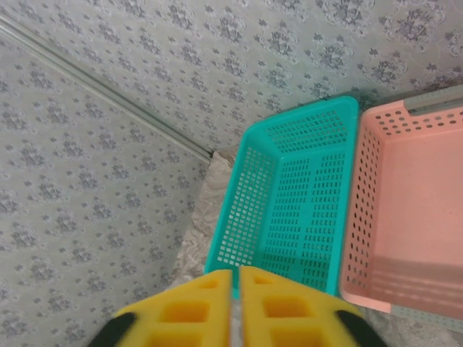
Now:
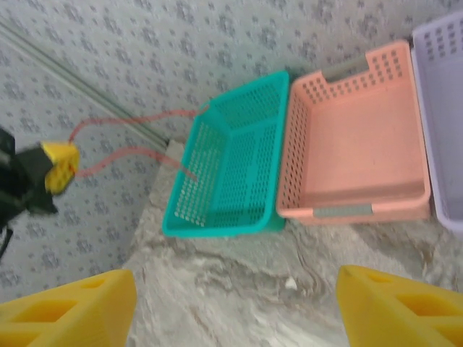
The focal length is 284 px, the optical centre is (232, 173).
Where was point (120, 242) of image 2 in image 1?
[163, 261]
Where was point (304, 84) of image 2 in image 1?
[378, 115]
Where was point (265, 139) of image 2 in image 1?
[322, 171]
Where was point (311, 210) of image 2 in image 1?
[388, 305]
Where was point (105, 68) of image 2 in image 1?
[144, 84]
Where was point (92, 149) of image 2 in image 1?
[135, 167]
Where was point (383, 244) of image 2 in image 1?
out of view
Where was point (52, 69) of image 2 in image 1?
[92, 86]
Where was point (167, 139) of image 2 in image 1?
[211, 151]
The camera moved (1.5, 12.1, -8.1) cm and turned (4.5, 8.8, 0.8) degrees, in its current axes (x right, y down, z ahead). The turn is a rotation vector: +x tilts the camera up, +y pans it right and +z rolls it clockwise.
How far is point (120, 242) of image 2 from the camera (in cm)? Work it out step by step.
In image 1: (163, 261)
Lens distortion: small
Corrected for the turn = (163, 261) rotated by (-4.5, -8.8, -0.8) degrees = (113, 293)
Parallax in y = 293 − 242 = 51 px
Pixels from centre = 293 − 173 = 120 px
Depth = (focal length × move down − pixels from centre × move ahead) ÷ parallax = (284 × 12.1 − 120 × (-8.1)) ÷ 51 = (3436.4 − (-972)) ÷ 51 = 4408.4 ÷ 51 = 86.4 cm
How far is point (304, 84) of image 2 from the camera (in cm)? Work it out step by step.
In image 1: (378, 115)
Lens distortion: small
Corrected for the turn = (378, 115) rotated by (-4.5, -8.8, -0.8) degrees = (324, 139)
Parallax in y = 139 − 84 = 55 px
Pixels from centre = 139 − 173 = -34 px
Depth = (focal length × move down − pixels from centre × move ahead) ÷ parallax = (284 × 12.1 − (-34) × (-8.1)) ÷ 55 = (3436.4 − 275.4) ÷ 55 = 3161 ÷ 55 = 57.5 cm
